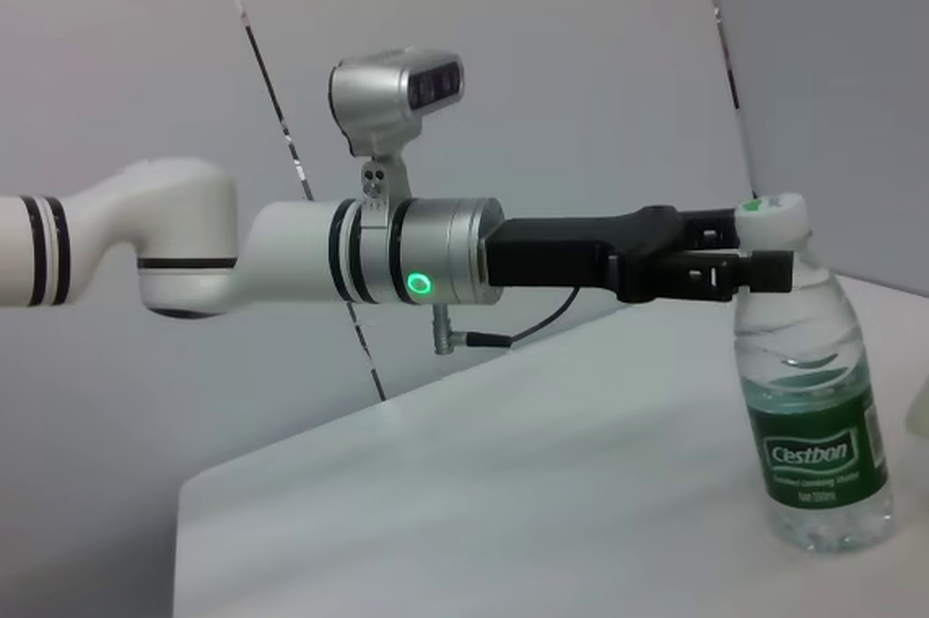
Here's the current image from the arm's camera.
the bottle at <802, 361> longest visible dimension: 18.4 centimeters
sensor-to-bottle at <802, 361> distance: 46.4 centimeters
